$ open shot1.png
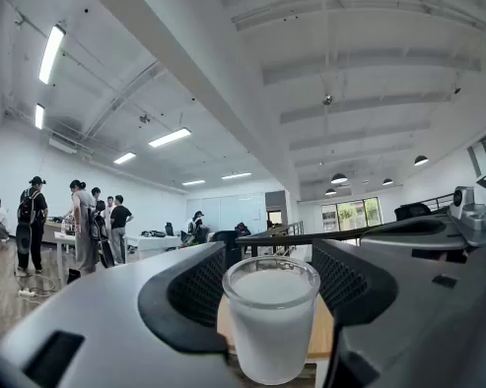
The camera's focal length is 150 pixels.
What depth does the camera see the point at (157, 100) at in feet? 9.1 feet.
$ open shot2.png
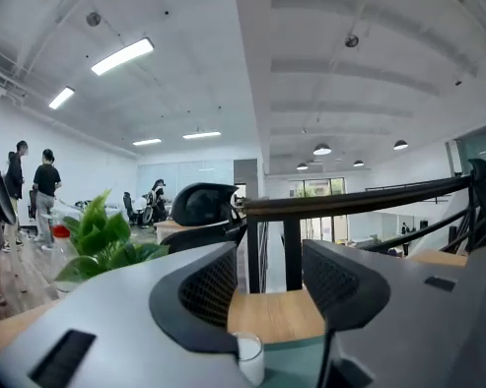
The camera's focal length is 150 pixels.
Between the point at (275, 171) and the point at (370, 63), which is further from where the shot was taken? The point at (275, 171).
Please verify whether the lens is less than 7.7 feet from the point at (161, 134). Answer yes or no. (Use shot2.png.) No.
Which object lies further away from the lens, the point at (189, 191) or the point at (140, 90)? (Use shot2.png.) The point at (140, 90).
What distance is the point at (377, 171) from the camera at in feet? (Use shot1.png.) 18.1 feet.
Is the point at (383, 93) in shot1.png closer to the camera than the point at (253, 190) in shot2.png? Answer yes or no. Yes.
